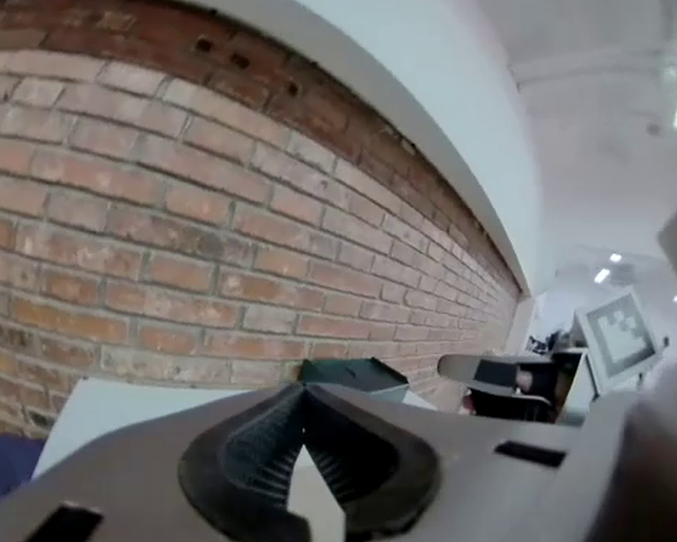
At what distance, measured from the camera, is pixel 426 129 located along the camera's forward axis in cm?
47.7

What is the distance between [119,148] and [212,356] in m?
0.402

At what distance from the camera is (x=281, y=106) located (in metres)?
0.364

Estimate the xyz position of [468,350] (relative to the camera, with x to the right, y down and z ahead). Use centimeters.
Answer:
(82.6, 48.7, 124.9)

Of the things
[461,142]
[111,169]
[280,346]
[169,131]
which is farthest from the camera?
[461,142]

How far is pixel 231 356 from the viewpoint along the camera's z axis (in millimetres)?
372

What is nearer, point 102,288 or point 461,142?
point 102,288

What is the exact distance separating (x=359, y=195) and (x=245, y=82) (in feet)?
1.131

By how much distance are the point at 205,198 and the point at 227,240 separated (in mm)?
81

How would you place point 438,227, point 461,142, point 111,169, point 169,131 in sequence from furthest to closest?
point 438,227, point 461,142, point 169,131, point 111,169

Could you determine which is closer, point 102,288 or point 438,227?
point 102,288

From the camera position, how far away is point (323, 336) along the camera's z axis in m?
0.504

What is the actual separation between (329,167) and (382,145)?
0.638 ft

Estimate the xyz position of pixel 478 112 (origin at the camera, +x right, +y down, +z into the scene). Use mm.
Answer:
(492, -532, 599)

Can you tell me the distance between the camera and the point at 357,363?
0.555m

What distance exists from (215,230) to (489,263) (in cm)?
142.6

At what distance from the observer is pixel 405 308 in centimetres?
70.0

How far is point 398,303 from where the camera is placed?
0.670 metres

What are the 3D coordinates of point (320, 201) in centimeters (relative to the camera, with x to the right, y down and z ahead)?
(-3.6, -14.9, 45.0)

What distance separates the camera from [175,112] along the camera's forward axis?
0.826ft

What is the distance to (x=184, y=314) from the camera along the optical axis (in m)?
0.311

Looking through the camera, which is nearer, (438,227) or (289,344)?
(289,344)

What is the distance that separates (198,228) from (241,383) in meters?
0.323
